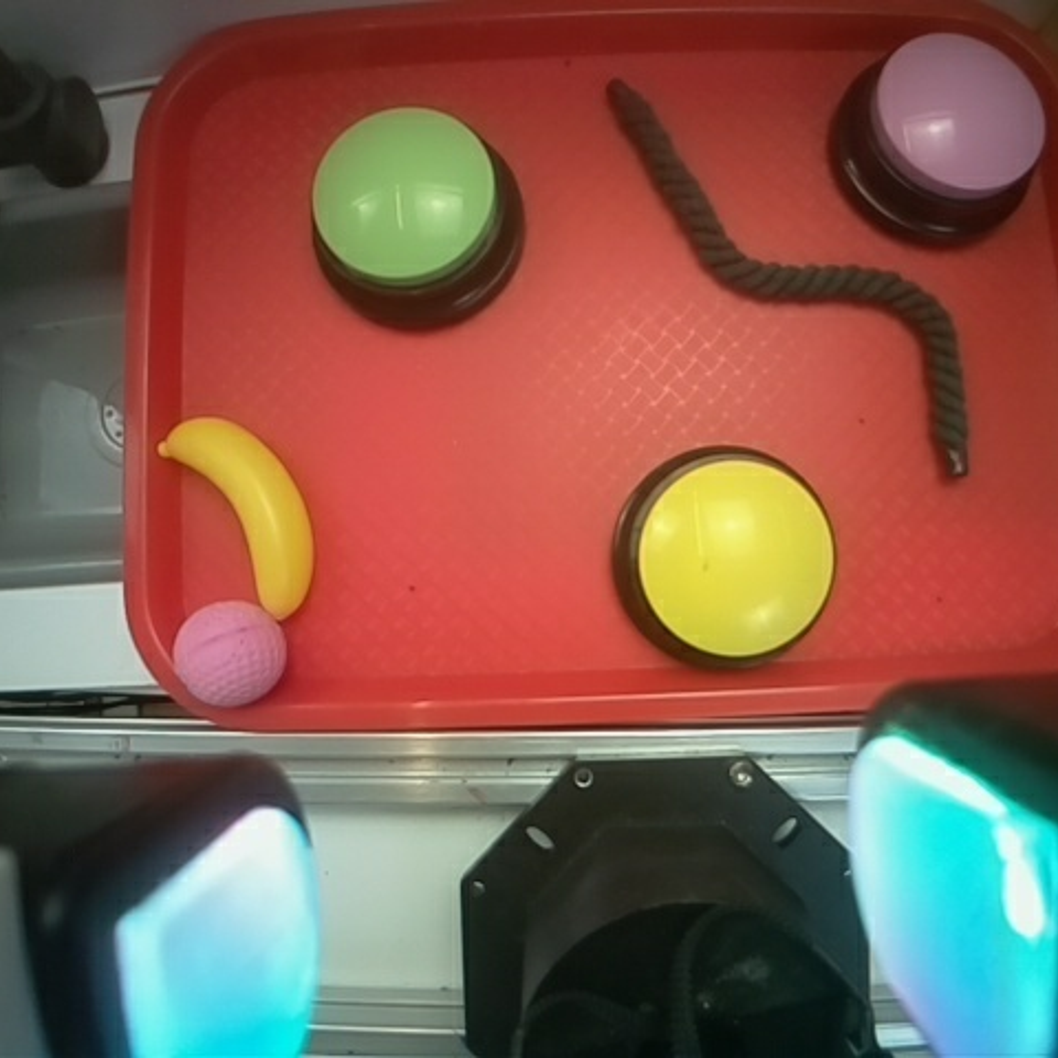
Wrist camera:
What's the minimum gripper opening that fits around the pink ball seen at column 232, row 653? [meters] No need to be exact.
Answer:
0.04 m
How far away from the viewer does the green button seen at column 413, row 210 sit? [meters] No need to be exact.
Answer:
0.27 m
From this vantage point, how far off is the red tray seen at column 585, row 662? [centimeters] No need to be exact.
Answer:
29 cm
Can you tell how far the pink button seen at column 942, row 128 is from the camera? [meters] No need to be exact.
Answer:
0.27 m
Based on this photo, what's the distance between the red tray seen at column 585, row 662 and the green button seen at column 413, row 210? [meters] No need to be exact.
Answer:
0.19 m
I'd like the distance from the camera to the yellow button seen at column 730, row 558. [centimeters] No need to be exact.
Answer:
26 cm
